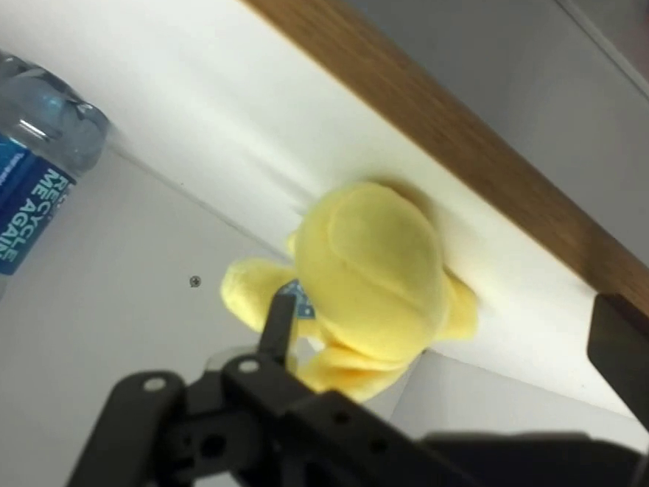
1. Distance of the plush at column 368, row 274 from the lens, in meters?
Approximately 0.169 m
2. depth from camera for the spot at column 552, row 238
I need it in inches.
Approximately 6.2 in
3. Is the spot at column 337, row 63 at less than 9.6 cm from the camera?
No
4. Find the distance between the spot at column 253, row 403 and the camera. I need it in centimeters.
Approximately 10.4 cm
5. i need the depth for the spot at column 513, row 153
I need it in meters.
Approximately 0.151 m
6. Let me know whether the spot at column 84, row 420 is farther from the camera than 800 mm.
No
